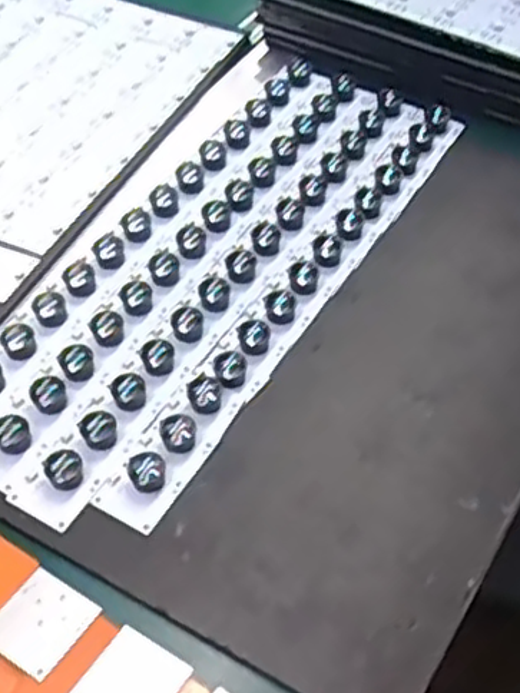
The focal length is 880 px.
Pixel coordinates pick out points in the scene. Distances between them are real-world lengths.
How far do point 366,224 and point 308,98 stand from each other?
0.506 feet

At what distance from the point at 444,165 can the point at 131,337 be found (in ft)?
0.969

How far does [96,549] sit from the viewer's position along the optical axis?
520 millimetres

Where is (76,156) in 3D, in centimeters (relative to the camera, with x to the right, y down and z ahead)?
(-14.9, -15.4, 75.1)

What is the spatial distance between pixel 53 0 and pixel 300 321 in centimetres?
46.9

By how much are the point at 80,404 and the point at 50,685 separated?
19.5cm

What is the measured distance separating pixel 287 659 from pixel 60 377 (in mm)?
240

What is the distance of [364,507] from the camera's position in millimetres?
545

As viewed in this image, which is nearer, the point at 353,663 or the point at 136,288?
the point at 353,663

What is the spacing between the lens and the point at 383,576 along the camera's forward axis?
504 mm

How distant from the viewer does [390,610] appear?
489 millimetres

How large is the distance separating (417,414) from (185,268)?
0.662 ft

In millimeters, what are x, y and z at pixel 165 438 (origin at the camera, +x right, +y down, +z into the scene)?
(-59, 58, 557)

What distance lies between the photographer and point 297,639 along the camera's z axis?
1.577ft

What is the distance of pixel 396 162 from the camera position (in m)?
0.728

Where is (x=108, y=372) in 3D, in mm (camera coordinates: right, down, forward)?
(-102, 18, 602)

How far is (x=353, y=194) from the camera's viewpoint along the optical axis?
0.697m

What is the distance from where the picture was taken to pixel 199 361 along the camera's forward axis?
60.7 cm

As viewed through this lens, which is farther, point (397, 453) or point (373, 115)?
point (373, 115)

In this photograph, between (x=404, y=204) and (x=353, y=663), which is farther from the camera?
(x=404, y=204)

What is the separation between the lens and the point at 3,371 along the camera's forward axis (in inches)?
23.44

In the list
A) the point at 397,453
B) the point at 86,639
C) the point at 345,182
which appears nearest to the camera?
the point at 86,639

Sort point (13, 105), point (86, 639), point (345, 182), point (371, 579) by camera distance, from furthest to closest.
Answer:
point (13, 105) → point (345, 182) → point (371, 579) → point (86, 639)
